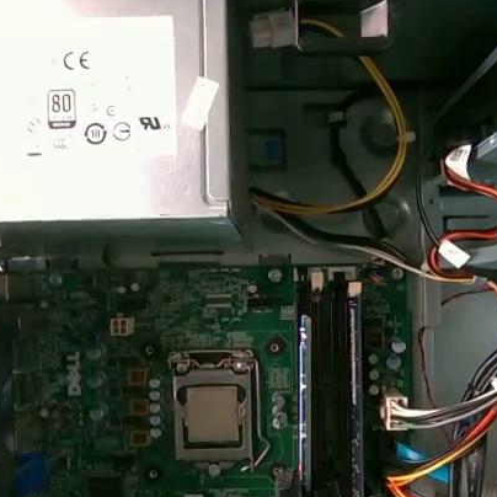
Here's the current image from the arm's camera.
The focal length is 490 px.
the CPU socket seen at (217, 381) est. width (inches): 1.8
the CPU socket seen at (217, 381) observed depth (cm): 28.8
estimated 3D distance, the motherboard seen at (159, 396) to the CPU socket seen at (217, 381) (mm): 36
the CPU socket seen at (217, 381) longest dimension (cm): 6.5
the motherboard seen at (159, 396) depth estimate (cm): 29.1
